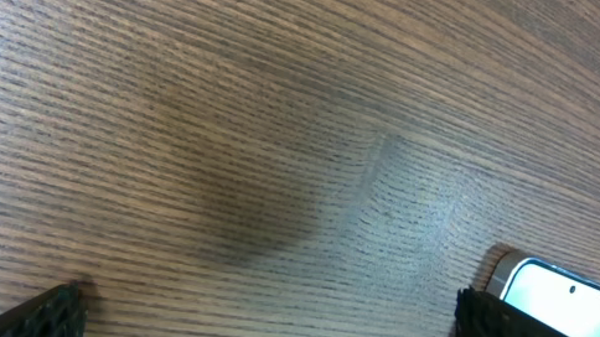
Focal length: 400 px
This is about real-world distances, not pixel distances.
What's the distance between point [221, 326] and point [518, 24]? Approx. 136 mm
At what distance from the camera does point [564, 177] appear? Approx. 162 mm
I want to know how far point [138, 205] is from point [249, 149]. Approx. 32 mm
